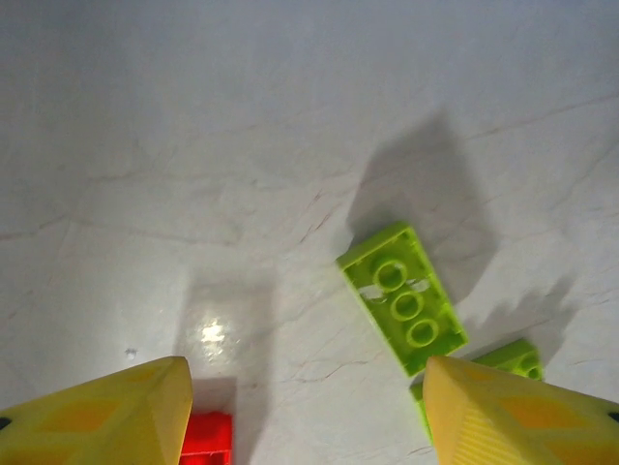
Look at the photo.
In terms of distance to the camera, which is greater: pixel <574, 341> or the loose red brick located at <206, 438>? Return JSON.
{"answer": "pixel <574, 341>"}
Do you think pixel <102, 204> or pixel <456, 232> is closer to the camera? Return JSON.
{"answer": "pixel <102, 204>"}
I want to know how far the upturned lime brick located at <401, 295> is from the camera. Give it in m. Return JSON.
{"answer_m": 0.153}
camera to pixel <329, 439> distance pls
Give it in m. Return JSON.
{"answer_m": 0.186}
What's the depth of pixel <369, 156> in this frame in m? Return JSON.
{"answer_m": 0.147}
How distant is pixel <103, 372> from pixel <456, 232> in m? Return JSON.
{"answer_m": 0.159}
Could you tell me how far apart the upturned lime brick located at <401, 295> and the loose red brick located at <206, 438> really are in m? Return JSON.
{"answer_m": 0.098}
